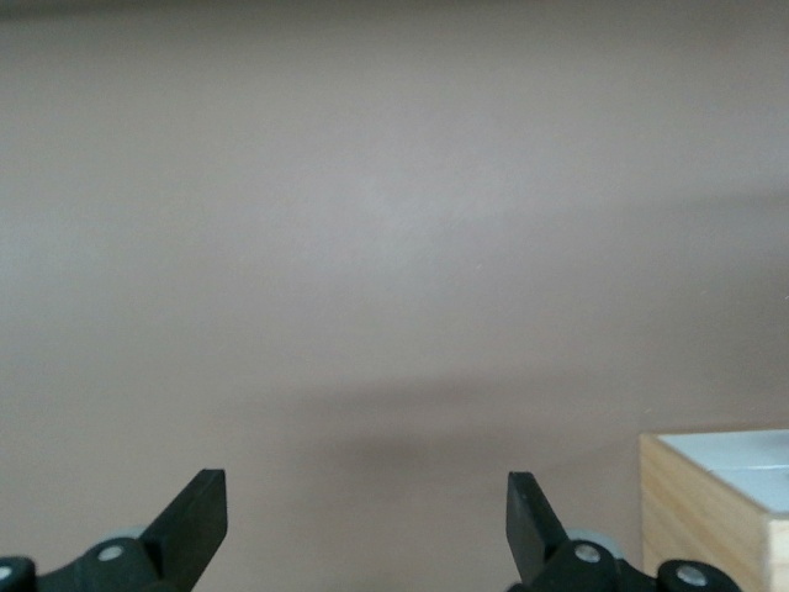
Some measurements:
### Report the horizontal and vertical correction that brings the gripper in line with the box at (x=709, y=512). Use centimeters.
28.7 to the right, 14.8 down

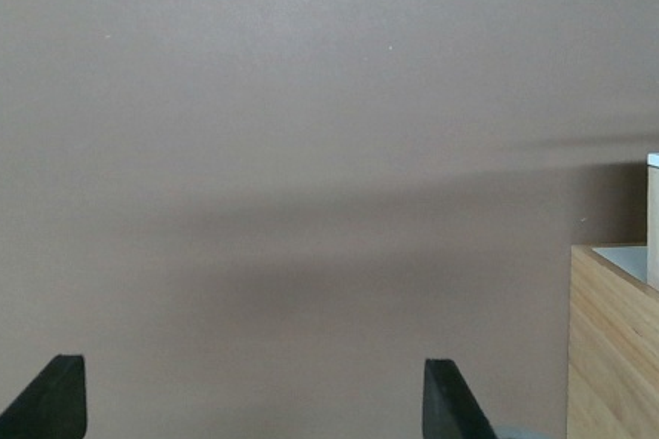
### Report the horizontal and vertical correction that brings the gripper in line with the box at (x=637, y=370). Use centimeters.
28.9 to the right, 13.9 down

